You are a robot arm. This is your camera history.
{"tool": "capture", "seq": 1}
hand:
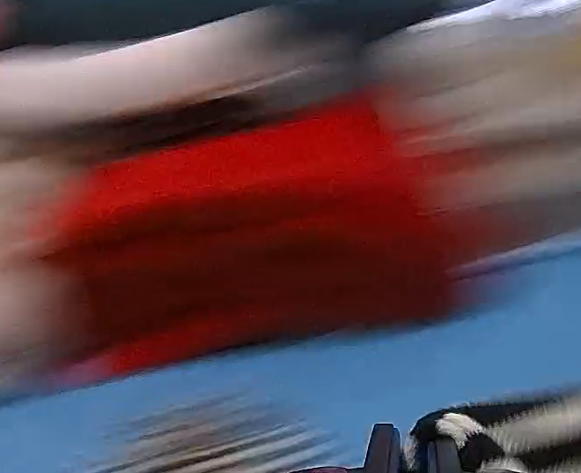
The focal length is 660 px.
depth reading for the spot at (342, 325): 78.7 cm
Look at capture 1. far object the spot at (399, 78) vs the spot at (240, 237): the spot at (399, 78)
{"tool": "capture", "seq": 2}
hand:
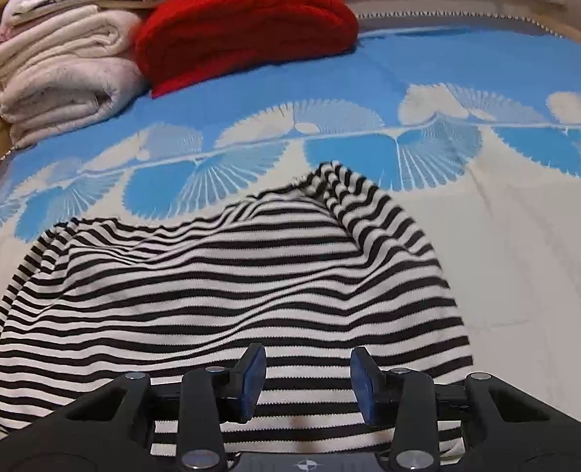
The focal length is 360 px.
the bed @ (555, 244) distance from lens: 29.5 cm
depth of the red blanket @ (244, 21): 76.6 cm
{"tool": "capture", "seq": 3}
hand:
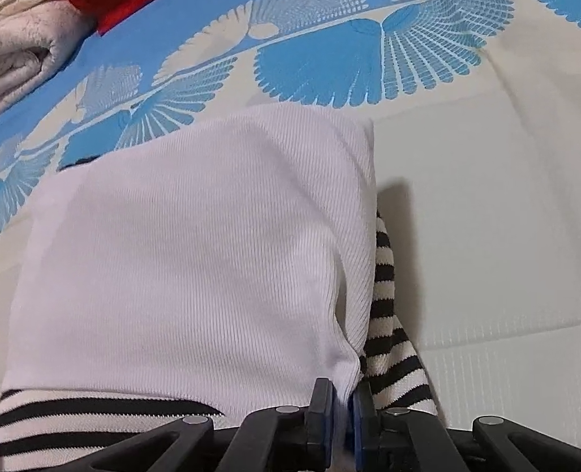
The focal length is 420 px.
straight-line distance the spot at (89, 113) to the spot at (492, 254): 55.3 cm
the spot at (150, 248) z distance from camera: 16.1 cm
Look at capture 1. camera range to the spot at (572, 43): 163.9 cm
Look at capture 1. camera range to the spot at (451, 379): 60.9 cm
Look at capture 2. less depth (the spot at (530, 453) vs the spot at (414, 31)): the spot at (530, 453)
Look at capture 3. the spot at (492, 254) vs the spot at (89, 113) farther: the spot at (89, 113)
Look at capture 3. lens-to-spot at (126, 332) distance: 15.1 cm
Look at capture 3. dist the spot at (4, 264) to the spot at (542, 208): 55.5 cm
